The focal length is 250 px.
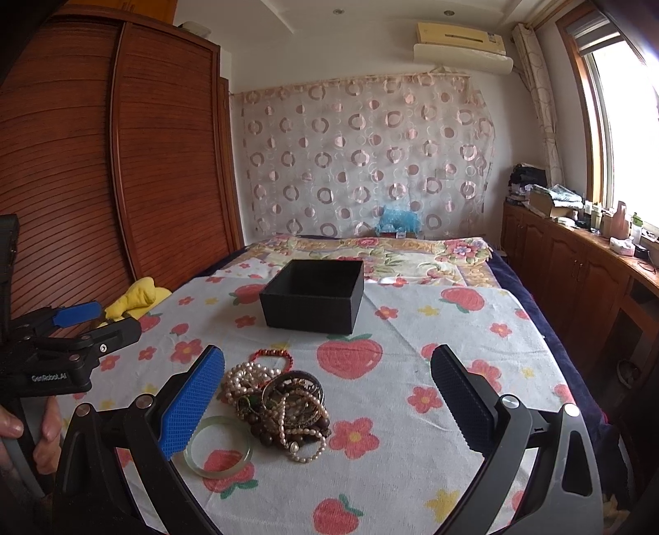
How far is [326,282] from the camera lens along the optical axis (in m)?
0.436

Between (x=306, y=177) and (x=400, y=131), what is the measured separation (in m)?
0.920

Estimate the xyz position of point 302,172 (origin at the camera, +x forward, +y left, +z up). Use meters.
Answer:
(2.120, 0.228, 0.937)

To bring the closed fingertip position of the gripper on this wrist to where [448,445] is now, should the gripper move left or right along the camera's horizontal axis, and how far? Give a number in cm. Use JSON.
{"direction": "right", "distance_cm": 10.4}

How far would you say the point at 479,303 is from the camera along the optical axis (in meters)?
0.361

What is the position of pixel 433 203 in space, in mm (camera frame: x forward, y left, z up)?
(1967, -896, 633)

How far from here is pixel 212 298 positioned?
455 mm

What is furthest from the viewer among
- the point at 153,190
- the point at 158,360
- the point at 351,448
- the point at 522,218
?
the point at 522,218

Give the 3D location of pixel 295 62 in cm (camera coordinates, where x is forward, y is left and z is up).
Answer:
(169.1, 30.3, 197.6)

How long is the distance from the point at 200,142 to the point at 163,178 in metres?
0.344

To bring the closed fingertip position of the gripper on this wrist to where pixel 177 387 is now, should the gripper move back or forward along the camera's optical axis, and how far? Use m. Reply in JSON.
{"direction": "back", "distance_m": 0.056}

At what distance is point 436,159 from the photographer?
1808 mm

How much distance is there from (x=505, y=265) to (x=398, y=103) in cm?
153.8

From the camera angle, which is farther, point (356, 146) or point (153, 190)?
point (356, 146)

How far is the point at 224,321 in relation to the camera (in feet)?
1.251

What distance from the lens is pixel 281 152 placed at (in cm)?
208.0

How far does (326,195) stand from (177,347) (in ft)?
6.664

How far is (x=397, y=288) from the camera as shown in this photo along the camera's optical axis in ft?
1.431

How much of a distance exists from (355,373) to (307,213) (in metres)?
2.131

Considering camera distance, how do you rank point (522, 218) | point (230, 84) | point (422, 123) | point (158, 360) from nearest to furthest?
point (158, 360), point (522, 218), point (422, 123), point (230, 84)

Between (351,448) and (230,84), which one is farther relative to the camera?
(230,84)

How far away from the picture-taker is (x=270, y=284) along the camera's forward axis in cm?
36.7

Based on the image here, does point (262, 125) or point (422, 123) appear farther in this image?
point (262, 125)

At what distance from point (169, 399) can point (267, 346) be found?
0.261 metres

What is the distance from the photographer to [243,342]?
32.9 cm

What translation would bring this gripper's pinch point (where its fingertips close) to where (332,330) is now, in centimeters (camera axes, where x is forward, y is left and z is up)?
(20.4, -0.4, -3.4)

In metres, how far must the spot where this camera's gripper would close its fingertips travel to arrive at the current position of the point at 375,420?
0.132
